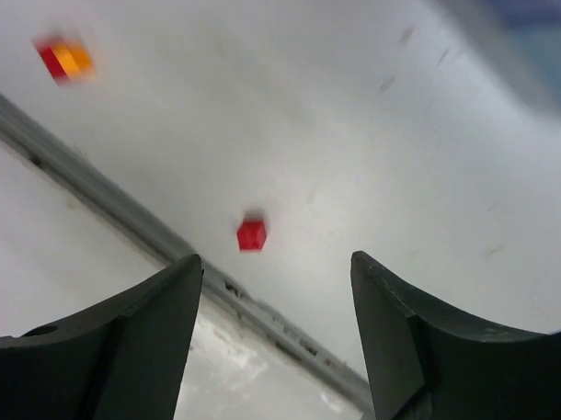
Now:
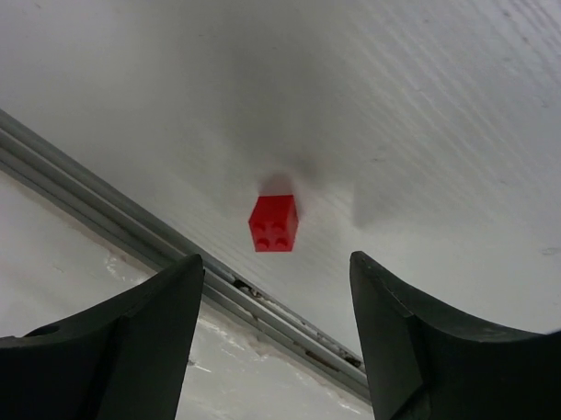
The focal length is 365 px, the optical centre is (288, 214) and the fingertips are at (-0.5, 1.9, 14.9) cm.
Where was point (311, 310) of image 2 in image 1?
[280, 305]
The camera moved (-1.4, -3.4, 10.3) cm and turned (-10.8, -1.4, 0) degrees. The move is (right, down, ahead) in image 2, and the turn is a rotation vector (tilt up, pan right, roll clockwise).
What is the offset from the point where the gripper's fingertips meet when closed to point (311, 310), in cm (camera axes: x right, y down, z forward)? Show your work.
Same point in image 1: (280, 305)
Lens distortion: small
Without the rotation = (280, 305) rotated by (10.8, 1.4, 0) degrees = (289, 234)
Disparity in y = 234 - 310 = -76 px
Pixels from centre = 234 - 214 = 20 px
Depth = (focal length * move down - pixels from centre * move ahead) / disparity = (365 * (-3.4) - 20 * 10.3) / (-76) = (-1241 - 206) / (-76) = -1447 / (-76) = 19.0 cm
Right of the camera = (x - centre x) * depth / focal length = (311 - 288) * 19.0 / 365 = 1.2 cm
Down from the camera = (y - centre y) * depth / focal length = (310 - 214) * 19.0 / 365 = 5.0 cm
From the fingertips = (right, down, depth) - fingertips = (1.2, 5.0, 19.0) - (-0.5, 1.9, 14.9) = (1.7, 3.1, 4.1) cm
Would closing now pinch that exact spot? no
